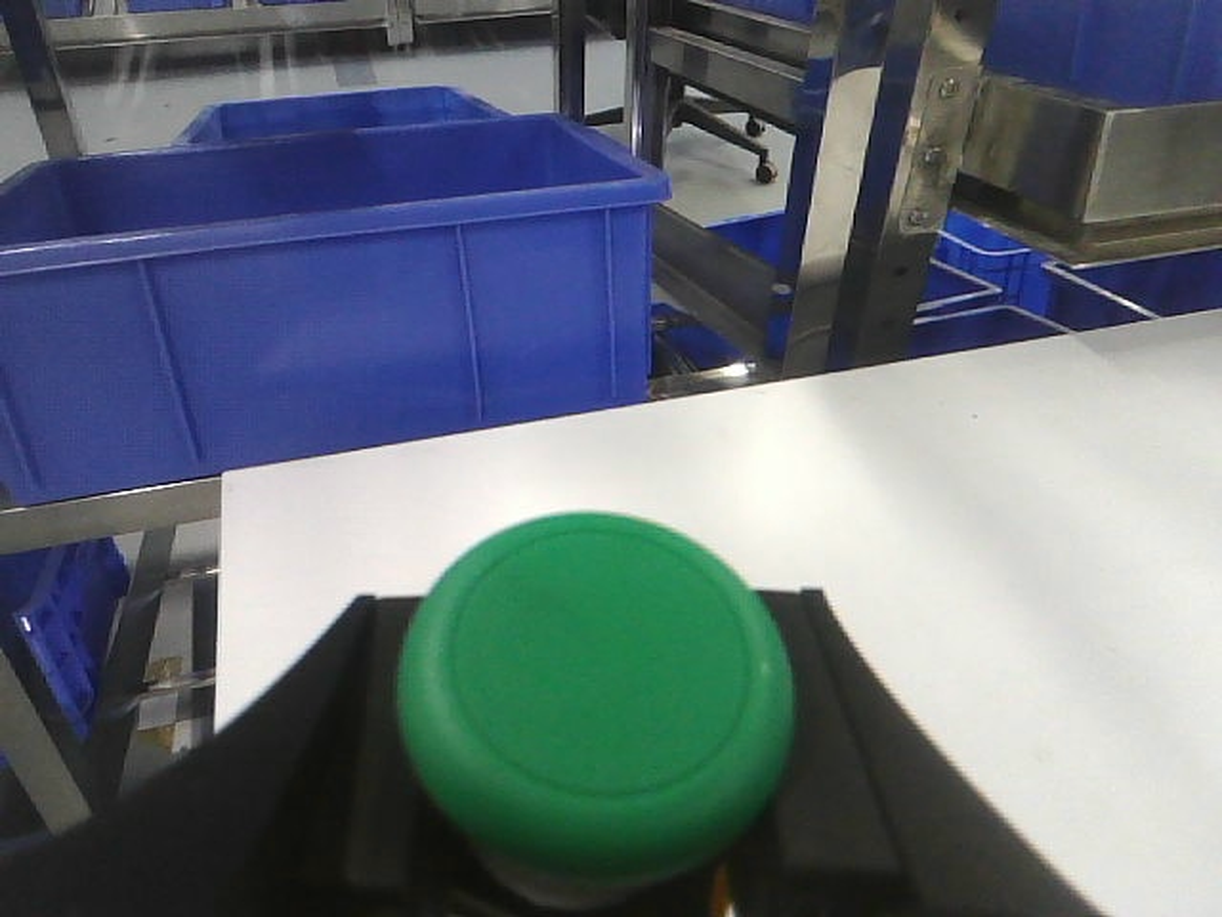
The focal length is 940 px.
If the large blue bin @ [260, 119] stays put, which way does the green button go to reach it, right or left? Left
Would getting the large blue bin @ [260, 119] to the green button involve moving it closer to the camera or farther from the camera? Closer
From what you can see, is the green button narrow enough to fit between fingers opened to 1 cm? No
